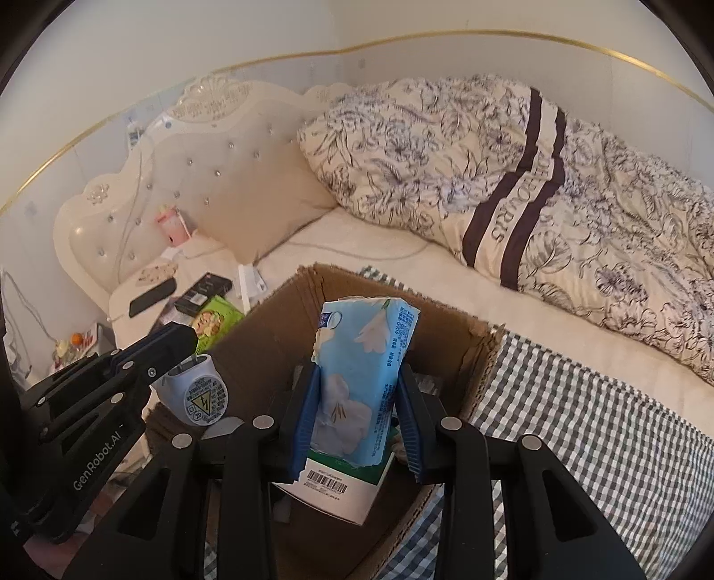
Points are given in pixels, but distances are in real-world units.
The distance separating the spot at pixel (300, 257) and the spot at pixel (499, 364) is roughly 46 centimetres.
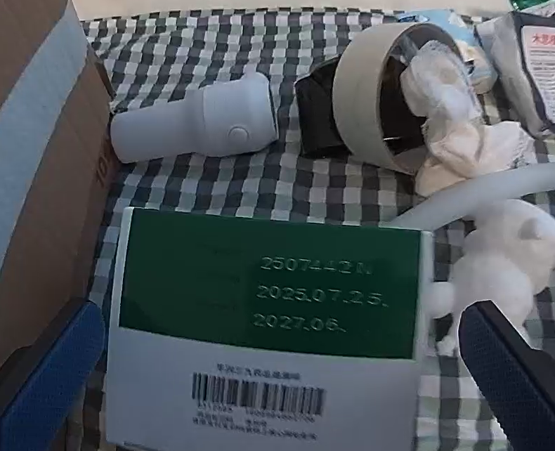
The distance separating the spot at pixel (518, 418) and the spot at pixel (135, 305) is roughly 10 centimetres.
